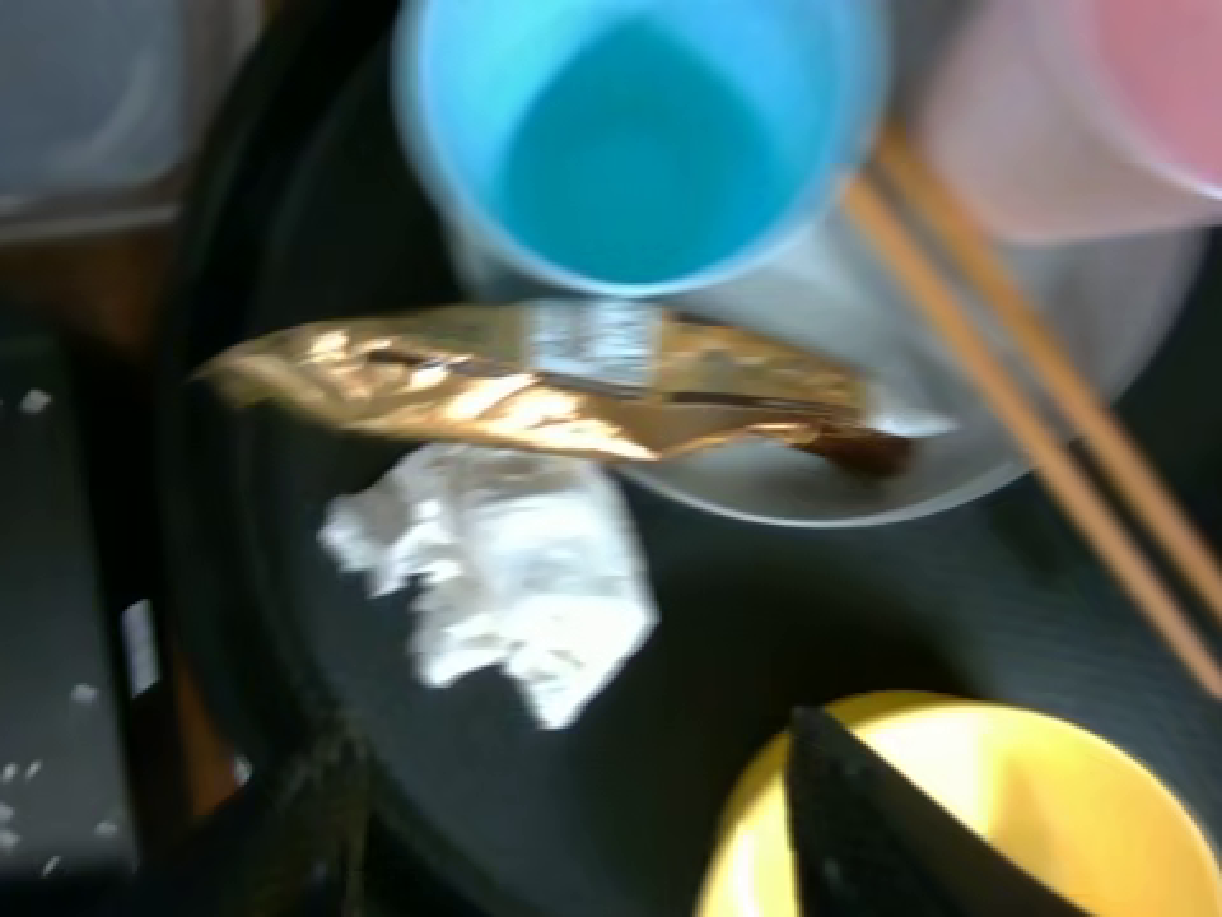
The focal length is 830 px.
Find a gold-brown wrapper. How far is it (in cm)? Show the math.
Position in the image: (607, 380)
Edge pixels: (534, 301), (534, 449)
Apparent size = 449 - 301 = 148 px
Actual size ~ 3.5 cm
Distance = focal length * actual size / apparent size = 830 * 3.5 / 148 = 19.6 cm
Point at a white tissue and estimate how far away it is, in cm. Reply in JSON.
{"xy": [497, 523], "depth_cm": 20.7}
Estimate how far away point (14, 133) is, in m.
0.228
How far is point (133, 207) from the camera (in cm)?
22.7
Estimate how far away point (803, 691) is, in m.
0.234
